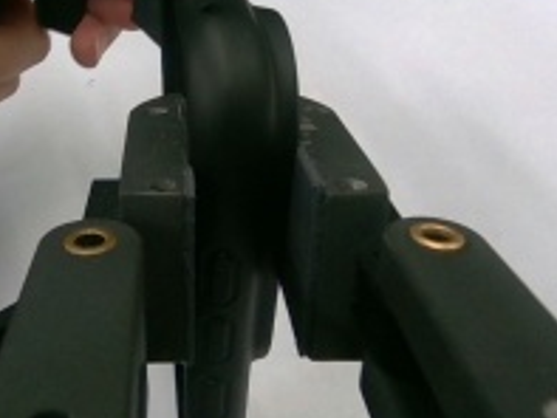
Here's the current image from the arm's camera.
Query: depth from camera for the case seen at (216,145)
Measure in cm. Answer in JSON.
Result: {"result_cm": 8.0}
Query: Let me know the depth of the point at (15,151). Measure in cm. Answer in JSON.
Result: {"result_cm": 36.1}
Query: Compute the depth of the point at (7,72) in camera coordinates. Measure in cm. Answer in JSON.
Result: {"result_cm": 20.6}
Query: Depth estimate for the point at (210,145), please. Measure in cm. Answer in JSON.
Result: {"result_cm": 8.0}
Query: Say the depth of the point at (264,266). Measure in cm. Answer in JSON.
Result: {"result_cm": 9.5}
